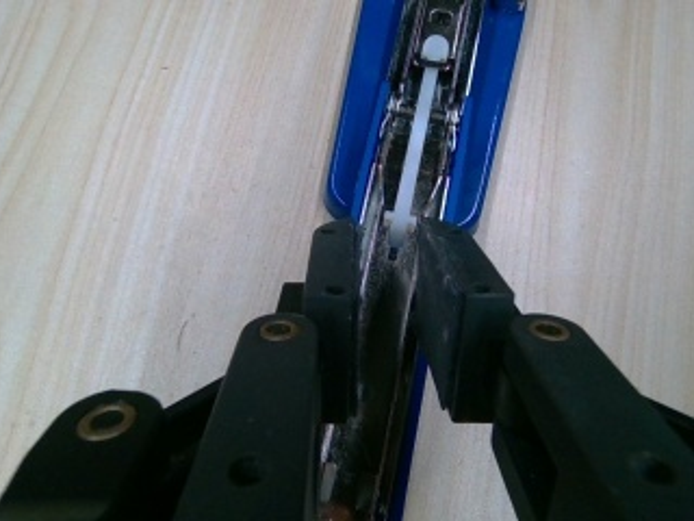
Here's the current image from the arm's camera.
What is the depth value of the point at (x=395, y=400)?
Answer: about 9.3 cm
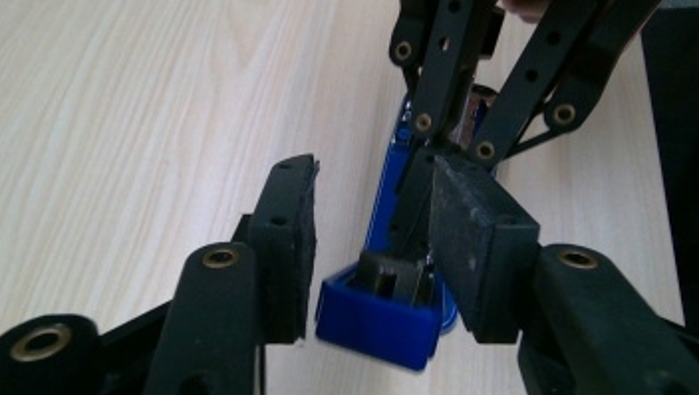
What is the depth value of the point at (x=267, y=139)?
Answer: about 25.6 cm
